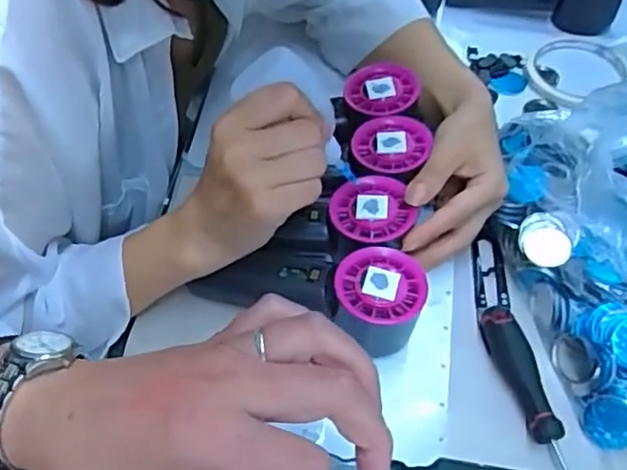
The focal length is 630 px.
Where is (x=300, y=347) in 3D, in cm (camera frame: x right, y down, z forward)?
(-0.6, 4.7, 25.8)

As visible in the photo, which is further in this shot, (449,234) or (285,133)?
(449,234)

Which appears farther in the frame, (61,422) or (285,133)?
(285,133)

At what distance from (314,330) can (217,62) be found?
42.4 cm

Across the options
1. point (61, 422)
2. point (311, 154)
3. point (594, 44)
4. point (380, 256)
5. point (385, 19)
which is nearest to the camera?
point (61, 422)

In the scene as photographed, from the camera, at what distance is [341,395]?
0.24m

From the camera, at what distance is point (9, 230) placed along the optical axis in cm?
37.0

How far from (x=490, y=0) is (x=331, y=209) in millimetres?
353

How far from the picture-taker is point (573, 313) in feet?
1.39

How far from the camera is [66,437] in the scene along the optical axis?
0.790 ft

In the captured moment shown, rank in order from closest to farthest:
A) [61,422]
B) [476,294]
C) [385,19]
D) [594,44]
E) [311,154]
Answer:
[61,422] → [311,154] → [476,294] → [385,19] → [594,44]

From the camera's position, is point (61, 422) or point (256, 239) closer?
point (61, 422)

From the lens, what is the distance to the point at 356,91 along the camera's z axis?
0.51 m

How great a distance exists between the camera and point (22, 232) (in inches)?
14.82

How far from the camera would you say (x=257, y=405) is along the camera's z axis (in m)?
0.24

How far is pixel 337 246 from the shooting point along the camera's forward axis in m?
0.45

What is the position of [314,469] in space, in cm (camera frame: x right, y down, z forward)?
(0.0, 9.0, 23.5)

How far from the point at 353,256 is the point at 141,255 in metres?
0.14

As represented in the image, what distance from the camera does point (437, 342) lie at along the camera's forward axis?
17.01 inches

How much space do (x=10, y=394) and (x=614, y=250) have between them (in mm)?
371

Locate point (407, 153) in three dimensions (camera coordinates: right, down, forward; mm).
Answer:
(65, -56, 467)

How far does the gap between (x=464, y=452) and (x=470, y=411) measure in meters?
0.03

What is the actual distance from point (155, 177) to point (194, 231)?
127 millimetres
